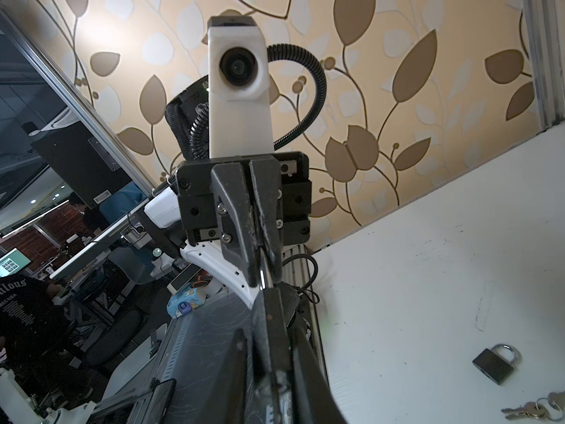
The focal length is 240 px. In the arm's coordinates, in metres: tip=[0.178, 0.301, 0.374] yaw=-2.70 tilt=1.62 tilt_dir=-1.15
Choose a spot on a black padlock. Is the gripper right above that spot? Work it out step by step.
Black padlock: pixel (494, 363)
Going straight down, the gripper lands at: (267, 341)
Error right in the image: about 0.144 m
Error up in the image: about 0.144 m (measured parallel to the ground, though from here the point appears below the landing spot)
Image right, in the arm's axes = (cos(yaw), sin(yaw)) = (cos(-2.70), sin(-2.70)) = (-0.904, -0.427)
Image up, in the arm's axes = (-sin(yaw), cos(yaw)) = (0.427, -0.904)
Move = error right * image right + error up * image up = 0.144 * (-0.904, -0.427) + 0.144 * (0.427, -0.904) = (-0.069, -0.192) m
New position = tip + move = (0.178, 0.301) + (-0.069, -0.192) = (0.109, 0.109) m
Distance to move = sqrt((-0.069)^2 + (-0.192)^2) = 0.204 m
Lined up (within 0.02 m)? 0.204 >= 0.02, so no
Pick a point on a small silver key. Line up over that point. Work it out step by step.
Small silver key: pixel (264, 273)
Going straight down, the gripper lands at: (267, 341)
Error right in the image: about 0.006 m
Error up in the image: about 0.020 m
Image right, in the arm's axes = (cos(yaw), sin(yaw)) = (cos(-2.70), sin(-2.70)) = (-0.904, -0.427)
Image up, in the arm's axes = (-sin(yaw), cos(yaw)) = (0.427, -0.904)
Move = error right * image right + error up * image up = 0.006 * (-0.904, -0.427) + 0.020 * (0.427, -0.904) = (0.003, -0.021) m
New position = tip + move = (0.178, 0.301) + (0.003, -0.021) = (0.181, 0.280) m
Distance to move = sqrt(0.003^2 + (-0.021)^2) = 0.021 m
Already lined up (within 0.02 m)? 0.021 >= 0.02, so no
